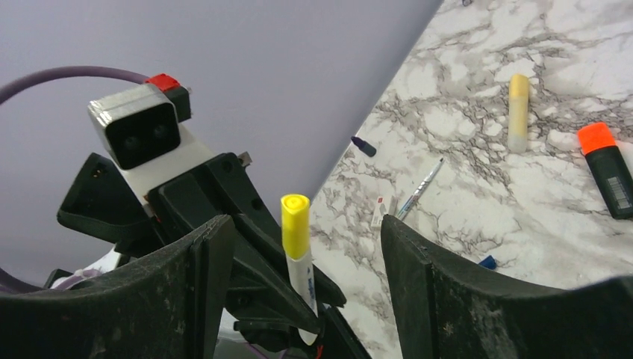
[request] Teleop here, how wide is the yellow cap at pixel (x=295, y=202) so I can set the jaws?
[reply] ~0.012 metres
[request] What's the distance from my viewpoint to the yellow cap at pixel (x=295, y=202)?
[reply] ~0.137 metres
